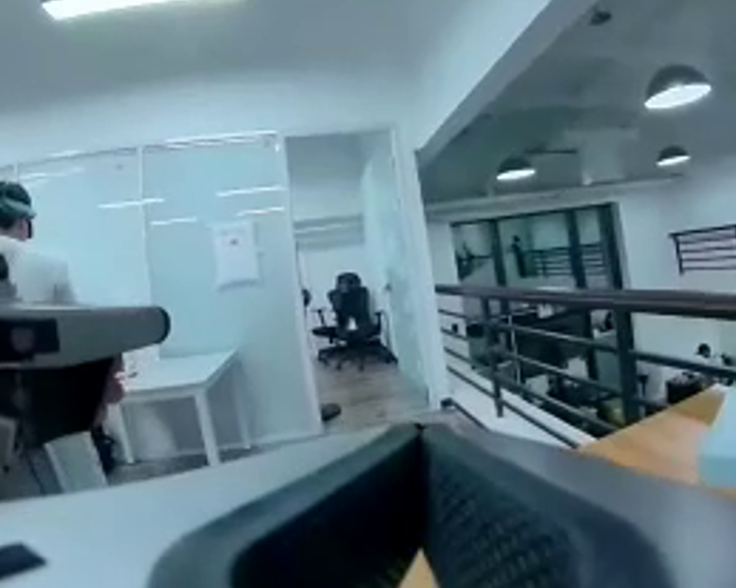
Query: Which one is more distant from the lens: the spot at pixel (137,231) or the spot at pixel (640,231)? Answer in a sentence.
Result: Of the spot at pixel (137,231) and the spot at pixel (640,231), the camera is farther from the spot at pixel (640,231).
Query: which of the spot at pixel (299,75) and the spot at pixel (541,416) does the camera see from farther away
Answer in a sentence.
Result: Given the spot at pixel (299,75) and the spot at pixel (541,416), the farther one from the lens is the spot at pixel (299,75).
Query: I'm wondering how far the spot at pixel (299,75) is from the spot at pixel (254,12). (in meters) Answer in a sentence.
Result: The real-world distance between the spot at pixel (254,12) and the spot at pixel (299,75) is approximately 0.63 meters.
